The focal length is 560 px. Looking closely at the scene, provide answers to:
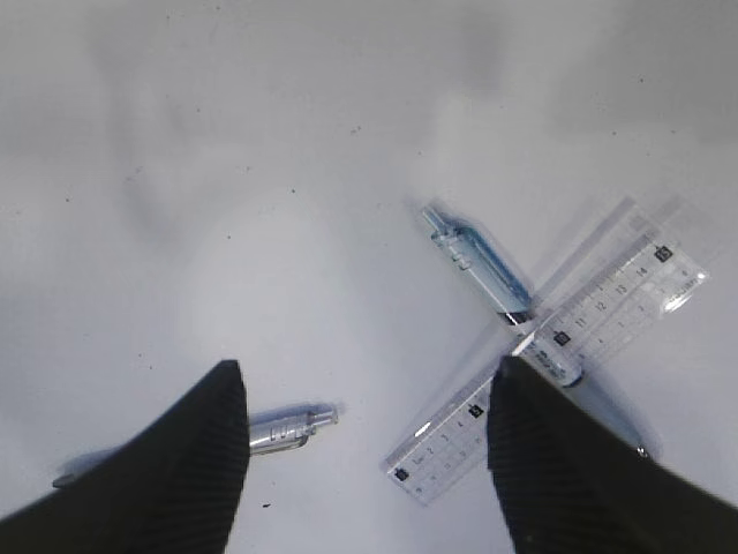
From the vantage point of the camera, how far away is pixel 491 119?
0.225 m

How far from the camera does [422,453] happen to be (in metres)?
0.260

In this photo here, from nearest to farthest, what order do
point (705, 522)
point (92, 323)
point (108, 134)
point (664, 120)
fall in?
point (705, 522) < point (664, 120) < point (108, 134) < point (92, 323)

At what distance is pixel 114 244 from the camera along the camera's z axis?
0.851 feet

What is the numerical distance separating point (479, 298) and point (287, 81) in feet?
0.396

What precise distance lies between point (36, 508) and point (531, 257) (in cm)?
20.0

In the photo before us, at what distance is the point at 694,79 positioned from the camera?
212mm

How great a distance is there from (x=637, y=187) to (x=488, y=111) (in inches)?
2.58

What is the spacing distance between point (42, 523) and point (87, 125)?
0.723 feet

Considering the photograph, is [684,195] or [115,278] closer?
[684,195]

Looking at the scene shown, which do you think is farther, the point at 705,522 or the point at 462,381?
the point at 462,381

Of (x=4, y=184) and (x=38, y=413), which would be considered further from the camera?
(x=38, y=413)

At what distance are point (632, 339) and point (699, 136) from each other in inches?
3.32

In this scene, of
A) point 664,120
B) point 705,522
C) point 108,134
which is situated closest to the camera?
point 705,522

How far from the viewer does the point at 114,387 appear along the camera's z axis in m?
0.276

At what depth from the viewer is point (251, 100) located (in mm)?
236

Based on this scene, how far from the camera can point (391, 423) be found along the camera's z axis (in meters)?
0.261

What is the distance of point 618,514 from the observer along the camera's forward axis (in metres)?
0.066

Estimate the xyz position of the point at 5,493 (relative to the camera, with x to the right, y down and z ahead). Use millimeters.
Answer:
(-193, 126, 299)

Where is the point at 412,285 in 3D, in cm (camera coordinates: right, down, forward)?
(1.8, 1.3, 24.5)

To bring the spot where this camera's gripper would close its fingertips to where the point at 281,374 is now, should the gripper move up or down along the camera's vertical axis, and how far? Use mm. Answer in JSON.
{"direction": "down", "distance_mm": 30}

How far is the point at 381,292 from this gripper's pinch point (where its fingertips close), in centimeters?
12.7

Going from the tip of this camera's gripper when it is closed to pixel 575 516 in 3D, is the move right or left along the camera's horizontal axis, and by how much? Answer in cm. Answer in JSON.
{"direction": "right", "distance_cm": 2.9}

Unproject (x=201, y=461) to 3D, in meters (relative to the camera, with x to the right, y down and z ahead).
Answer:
(-0.027, 0.032, 0.090)

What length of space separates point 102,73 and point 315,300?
13.3cm

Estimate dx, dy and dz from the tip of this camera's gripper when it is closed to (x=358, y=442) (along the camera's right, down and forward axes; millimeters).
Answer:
(-5, 62, 144)

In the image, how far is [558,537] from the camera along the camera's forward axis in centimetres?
8.4
